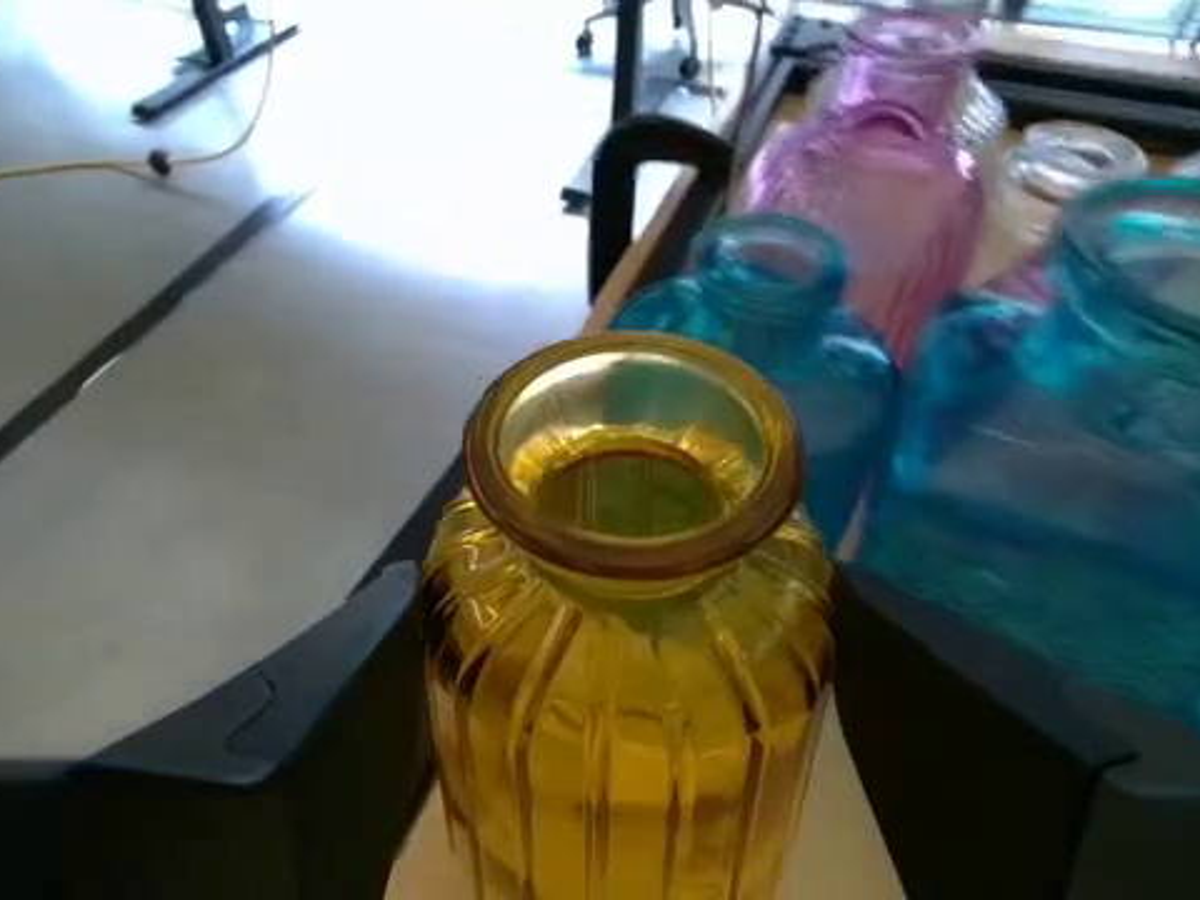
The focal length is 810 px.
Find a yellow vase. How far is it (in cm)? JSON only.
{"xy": [628, 576], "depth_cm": 7.8}
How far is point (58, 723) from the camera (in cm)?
112.2
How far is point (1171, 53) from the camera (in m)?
0.550
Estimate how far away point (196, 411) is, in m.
1.532
